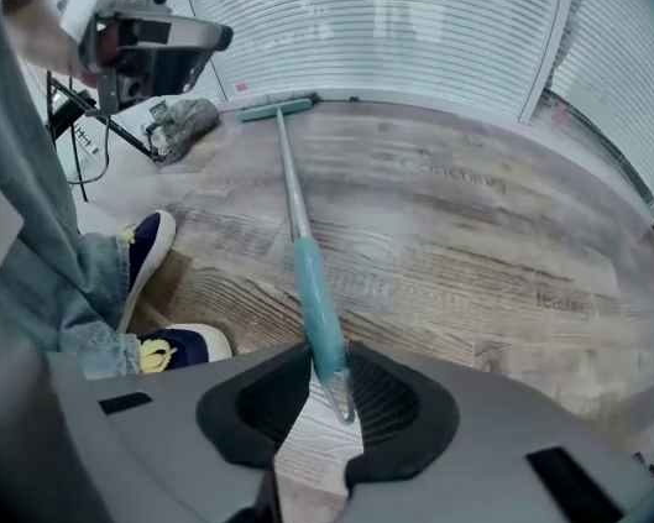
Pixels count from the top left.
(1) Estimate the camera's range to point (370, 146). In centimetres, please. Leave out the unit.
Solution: 34.8
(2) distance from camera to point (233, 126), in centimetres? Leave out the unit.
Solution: 52.2
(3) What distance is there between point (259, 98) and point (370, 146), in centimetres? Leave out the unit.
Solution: 57.8
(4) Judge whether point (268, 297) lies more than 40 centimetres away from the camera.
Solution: No
